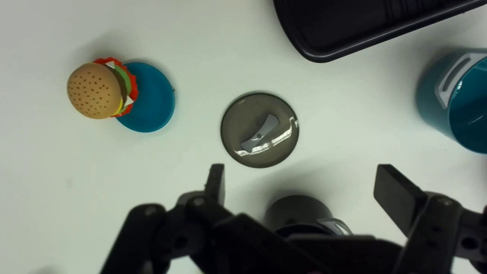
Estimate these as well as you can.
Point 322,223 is 82 millimeters above the tabletop.
